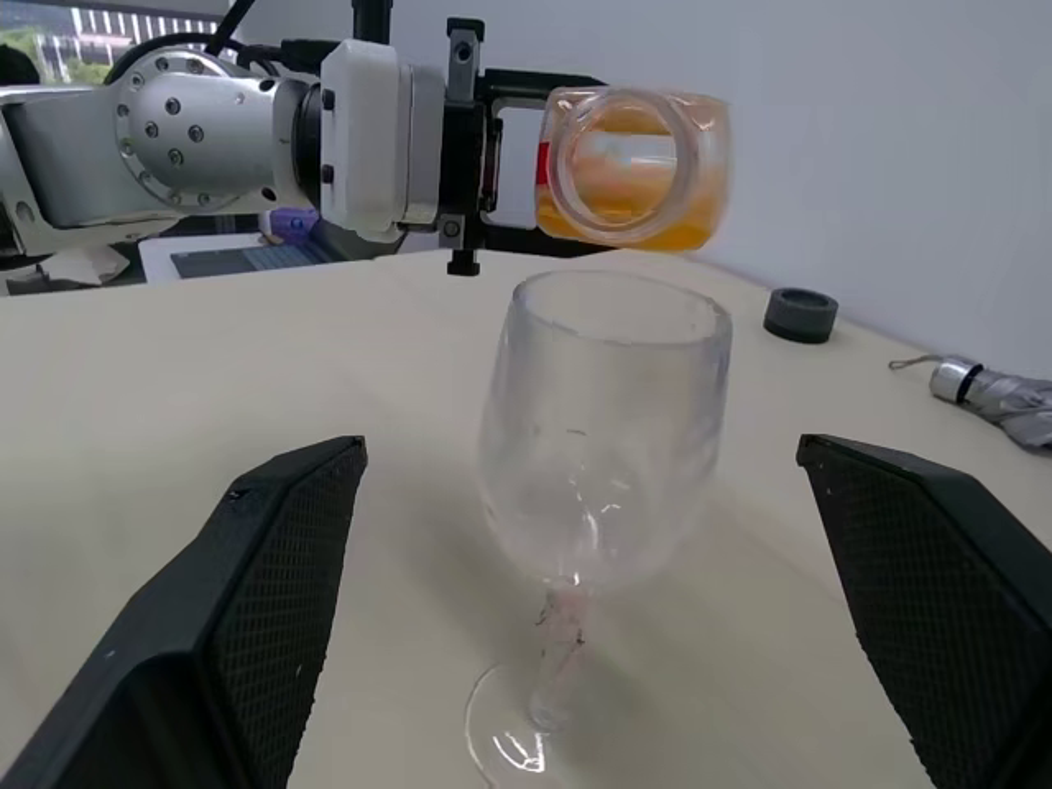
**Not the length, the width: how wide is the bottle? Tell me briefly.**
Around 60mm across.

**Give the depth of the bottle relative to the camera. Answer in a sentence.**
I'd say 197mm.

